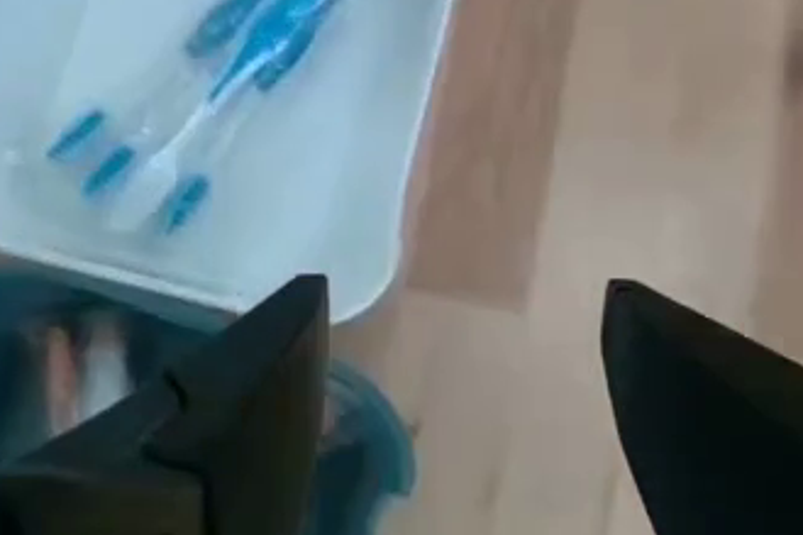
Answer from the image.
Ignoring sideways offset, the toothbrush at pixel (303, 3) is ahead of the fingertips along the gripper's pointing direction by 173 mm.
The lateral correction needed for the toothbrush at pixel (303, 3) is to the left.
